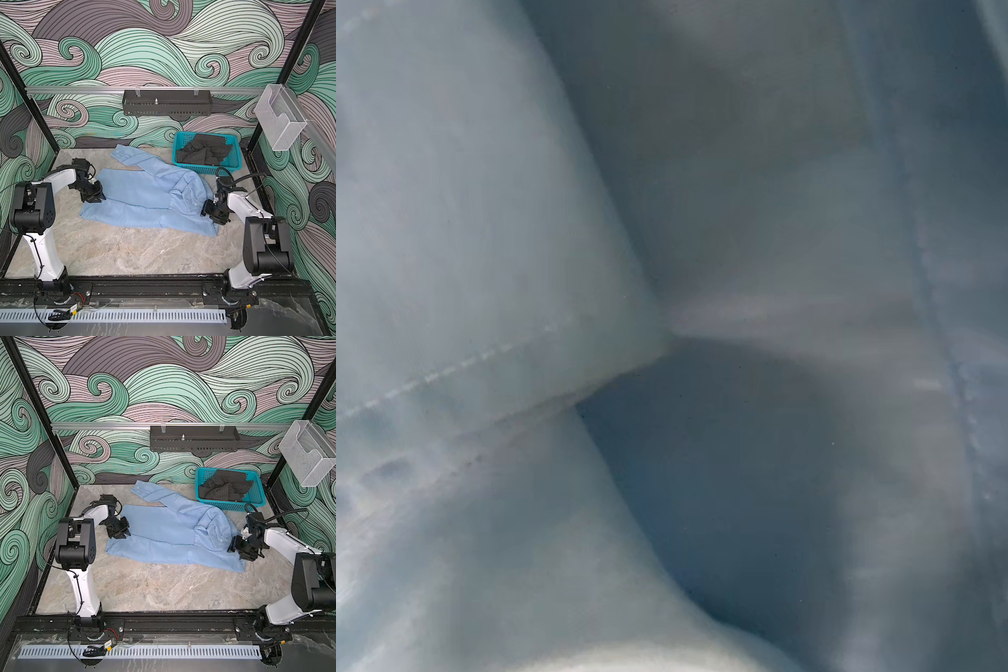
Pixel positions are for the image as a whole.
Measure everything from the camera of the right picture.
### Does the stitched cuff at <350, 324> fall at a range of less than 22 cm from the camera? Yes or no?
yes

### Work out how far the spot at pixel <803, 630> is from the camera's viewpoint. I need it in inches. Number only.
4.2

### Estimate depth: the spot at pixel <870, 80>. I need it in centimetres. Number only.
8.7

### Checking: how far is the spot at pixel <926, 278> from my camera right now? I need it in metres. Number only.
0.092

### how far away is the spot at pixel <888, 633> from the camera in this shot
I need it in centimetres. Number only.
10.4

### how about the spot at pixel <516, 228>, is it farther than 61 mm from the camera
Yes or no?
yes

